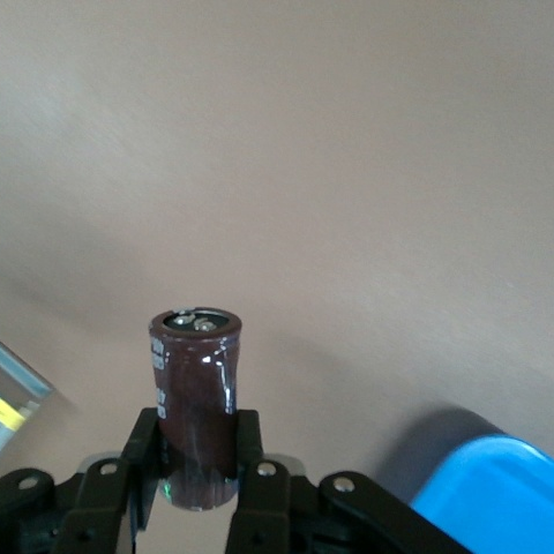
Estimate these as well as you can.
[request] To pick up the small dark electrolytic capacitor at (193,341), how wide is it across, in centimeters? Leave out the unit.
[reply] 2.5
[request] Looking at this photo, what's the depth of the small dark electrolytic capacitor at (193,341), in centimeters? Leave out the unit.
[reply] 13.3
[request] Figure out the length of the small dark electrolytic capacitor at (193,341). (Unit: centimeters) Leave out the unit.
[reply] 6.6
